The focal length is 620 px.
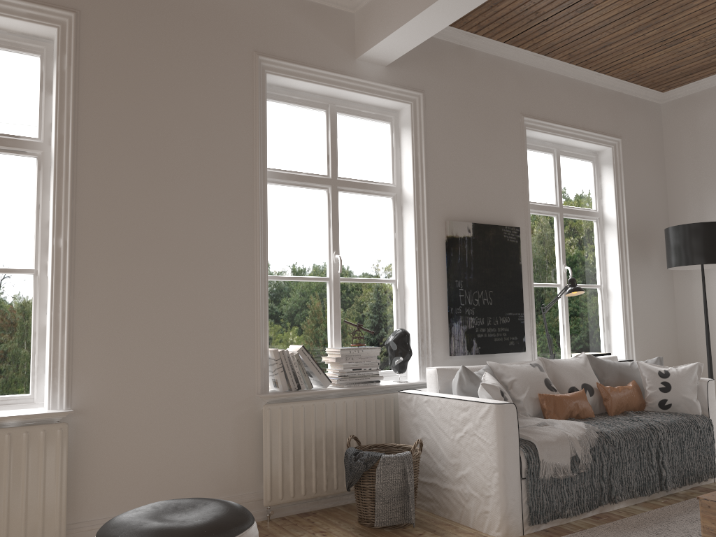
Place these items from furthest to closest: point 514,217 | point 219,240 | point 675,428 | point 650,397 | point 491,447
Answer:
point 514,217 > point 650,397 > point 675,428 > point 219,240 > point 491,447

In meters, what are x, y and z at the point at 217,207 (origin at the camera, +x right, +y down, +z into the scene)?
(-0.77, -0.33, 3.37)

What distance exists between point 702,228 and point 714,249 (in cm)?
17

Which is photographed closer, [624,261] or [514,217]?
[514,217]

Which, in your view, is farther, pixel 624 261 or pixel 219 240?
pixel 624 261

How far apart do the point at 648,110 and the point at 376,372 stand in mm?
3755

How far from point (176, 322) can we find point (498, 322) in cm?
223

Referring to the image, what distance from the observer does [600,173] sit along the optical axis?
5437 mm

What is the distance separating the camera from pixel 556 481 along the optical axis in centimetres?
311

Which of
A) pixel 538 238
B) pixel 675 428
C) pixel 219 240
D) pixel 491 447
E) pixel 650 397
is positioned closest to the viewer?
pixel 491 447

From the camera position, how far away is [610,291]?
17.4ft

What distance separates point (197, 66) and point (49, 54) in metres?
0.73

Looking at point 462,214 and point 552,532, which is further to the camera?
point 462,214

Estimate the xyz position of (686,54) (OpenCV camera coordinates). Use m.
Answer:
(2.57, -1.68, 4.85)

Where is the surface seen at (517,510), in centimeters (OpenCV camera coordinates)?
(77, 117, 299)

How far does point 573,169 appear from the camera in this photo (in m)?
5.32

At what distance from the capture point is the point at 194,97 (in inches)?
132

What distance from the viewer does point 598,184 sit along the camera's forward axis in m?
5.42

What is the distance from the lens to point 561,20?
427 centimetres

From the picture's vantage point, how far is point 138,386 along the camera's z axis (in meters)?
3.06

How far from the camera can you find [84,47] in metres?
3.08

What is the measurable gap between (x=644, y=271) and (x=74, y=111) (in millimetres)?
4591

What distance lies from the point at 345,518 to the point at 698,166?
4.34 meters
